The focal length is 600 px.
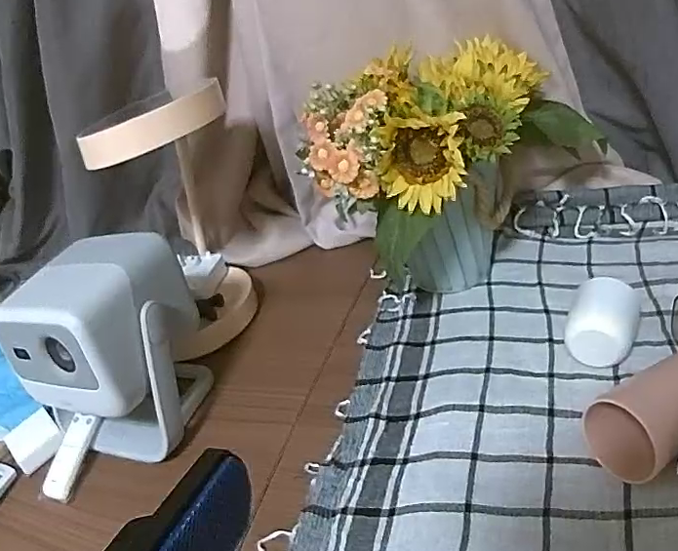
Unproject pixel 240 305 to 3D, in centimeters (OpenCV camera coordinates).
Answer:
(-12.1, 3.6, 72.3)

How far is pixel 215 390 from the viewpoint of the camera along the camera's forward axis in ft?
2.085

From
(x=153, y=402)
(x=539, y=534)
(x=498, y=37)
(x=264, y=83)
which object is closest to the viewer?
(x=539, y=534)

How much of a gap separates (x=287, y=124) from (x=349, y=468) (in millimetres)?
450

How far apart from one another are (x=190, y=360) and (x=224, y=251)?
0.770 ft

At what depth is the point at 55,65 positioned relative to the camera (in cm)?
75.6

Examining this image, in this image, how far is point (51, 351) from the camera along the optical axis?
1.625 feet

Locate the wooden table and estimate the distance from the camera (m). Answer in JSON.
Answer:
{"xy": [269, 362], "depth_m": 0.659}

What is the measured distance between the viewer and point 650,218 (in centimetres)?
67.9

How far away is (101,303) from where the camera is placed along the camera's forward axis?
488 millimetres

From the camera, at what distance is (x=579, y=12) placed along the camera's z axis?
63.2 centimetres

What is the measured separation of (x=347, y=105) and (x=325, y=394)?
278 millimetres

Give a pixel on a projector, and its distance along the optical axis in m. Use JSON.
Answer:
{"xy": [89, 342], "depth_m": 0.472}

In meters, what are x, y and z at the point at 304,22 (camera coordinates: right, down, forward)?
(-0.053, -0.295, 0.669)

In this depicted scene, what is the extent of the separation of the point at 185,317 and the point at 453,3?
1.497 ft

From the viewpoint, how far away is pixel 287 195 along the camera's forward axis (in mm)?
882

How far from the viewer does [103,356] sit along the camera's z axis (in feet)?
1.583

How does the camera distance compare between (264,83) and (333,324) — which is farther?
(264,83)

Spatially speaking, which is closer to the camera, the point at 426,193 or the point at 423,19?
the point at 426,193
